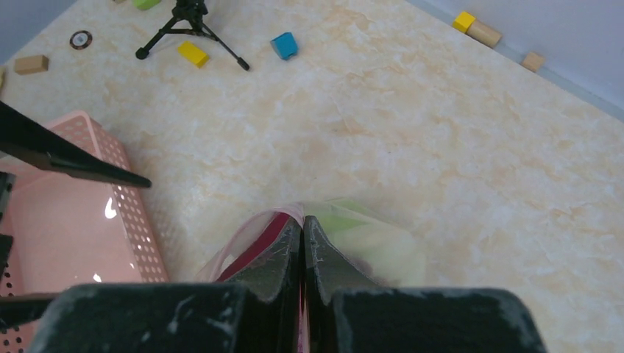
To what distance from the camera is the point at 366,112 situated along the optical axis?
487mm

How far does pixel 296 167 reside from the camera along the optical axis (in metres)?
0.470

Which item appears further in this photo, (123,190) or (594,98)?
(594,98)

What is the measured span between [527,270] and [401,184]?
0.635 ft

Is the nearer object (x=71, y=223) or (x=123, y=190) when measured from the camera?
(x=123, y=190)

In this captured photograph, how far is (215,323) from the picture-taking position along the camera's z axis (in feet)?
0.102

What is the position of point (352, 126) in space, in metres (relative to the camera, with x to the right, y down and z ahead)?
(0.060, -0.080, 0.482)

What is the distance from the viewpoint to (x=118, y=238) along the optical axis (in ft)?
1.492

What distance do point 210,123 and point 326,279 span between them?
0.465 m

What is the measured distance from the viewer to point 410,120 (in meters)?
0.479

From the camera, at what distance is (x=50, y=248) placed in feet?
1.500

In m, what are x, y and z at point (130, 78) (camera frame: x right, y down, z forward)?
(-0.308, -0.170, 0.534)

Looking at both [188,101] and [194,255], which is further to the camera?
[188,101]

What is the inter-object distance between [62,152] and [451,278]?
0.427 m

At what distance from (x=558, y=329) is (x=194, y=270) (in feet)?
1.552

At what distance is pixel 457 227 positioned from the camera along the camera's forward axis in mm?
431

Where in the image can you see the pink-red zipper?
[266, 239]

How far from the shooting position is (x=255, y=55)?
529 millimetres
